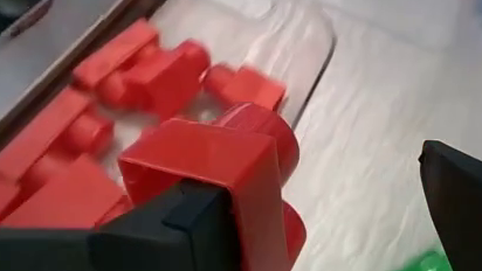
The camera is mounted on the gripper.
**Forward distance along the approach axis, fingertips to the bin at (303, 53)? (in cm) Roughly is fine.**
24 cm.

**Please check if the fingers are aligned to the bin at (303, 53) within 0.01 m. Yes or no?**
No.

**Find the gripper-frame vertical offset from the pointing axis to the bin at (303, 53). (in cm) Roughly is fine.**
3 cm down.

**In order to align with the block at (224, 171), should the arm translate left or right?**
Left.

